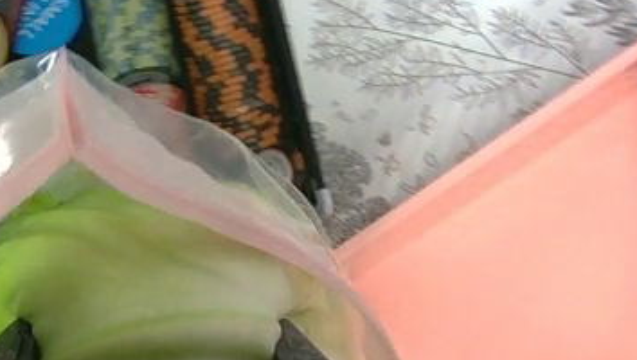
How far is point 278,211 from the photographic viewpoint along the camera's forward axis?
15.3 centimetres

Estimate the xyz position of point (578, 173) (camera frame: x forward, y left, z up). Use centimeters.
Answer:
(41.5, -12.4, 0.2)

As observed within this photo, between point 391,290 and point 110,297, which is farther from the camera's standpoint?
point 391,290

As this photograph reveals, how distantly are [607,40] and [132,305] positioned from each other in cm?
36.4

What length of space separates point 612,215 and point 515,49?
3.77 inches

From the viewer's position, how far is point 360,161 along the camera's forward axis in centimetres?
41.5

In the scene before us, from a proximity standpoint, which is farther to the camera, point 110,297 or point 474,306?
point 474,306

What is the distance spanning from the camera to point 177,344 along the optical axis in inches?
4.82

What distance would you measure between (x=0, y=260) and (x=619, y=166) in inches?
13.58

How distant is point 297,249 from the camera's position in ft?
0.472

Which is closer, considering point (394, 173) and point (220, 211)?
point (220, 211)

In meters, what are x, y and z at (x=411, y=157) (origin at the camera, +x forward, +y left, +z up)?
(0.416, -0.045, 0.011)

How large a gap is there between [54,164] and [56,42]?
12.43 inches

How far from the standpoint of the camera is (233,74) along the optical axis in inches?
14.90

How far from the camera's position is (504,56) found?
431 millimetres

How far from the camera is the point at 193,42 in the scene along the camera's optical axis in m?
0.386

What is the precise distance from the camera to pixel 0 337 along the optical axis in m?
0.123

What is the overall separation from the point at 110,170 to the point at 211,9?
27.5cm

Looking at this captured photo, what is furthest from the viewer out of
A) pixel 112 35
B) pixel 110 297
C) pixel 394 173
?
pixel 394 173

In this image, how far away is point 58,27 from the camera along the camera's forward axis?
1.353 feet

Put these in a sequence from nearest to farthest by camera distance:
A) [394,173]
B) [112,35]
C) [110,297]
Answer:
[110,297], [112,35], [394,173]

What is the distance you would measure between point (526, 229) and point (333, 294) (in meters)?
0.271

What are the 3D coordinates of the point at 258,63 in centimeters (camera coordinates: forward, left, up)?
(38.4, 3.1, 5.6)
